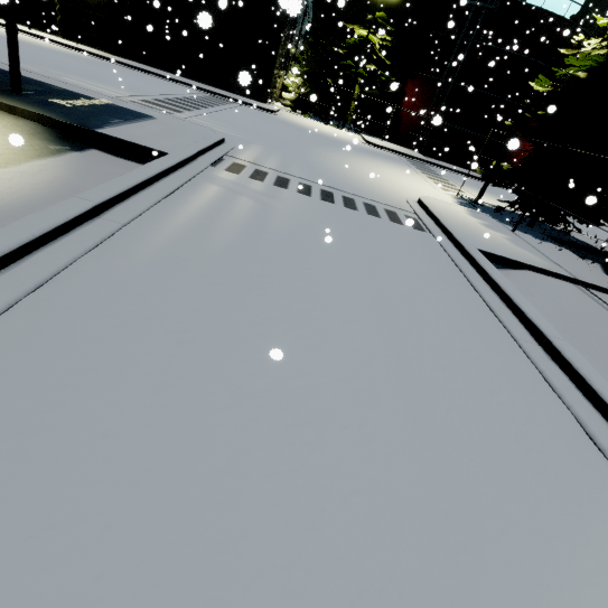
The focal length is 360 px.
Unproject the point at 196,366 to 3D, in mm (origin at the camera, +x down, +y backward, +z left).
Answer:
(599, -3478, 1052)

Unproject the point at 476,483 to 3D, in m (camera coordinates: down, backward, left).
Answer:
(1.60, -3.41, -1.54)

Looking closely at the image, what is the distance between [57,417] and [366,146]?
2753 centimetres

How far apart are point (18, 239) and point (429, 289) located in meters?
6.34

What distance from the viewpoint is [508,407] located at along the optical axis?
4.53 meters

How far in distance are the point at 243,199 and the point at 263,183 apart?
1.93 metres

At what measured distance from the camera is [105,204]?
5.34 m

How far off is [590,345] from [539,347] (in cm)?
244

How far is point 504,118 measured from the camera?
1216 inches

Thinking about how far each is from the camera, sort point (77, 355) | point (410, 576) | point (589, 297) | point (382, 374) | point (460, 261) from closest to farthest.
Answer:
point (410, 576), point (77, 355), point (382, 374), point (460, 261), point (589, 297)

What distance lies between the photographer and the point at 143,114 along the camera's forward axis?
11319 mm

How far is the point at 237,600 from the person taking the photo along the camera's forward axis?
7.05 ft

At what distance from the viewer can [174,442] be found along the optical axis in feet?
9.14

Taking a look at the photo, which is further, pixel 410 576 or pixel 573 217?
pixel 573 217

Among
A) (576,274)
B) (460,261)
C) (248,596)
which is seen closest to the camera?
(248,596)

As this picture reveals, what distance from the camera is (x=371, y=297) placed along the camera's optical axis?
588 centimetres

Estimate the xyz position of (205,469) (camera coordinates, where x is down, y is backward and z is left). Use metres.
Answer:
(1.22, -2.70, 0.74)

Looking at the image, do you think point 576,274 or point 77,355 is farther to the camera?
point 576,274

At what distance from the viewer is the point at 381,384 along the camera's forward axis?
414 cm

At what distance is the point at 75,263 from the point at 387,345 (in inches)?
160

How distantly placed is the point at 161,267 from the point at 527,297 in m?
8.07

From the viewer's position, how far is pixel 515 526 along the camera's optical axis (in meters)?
3.16
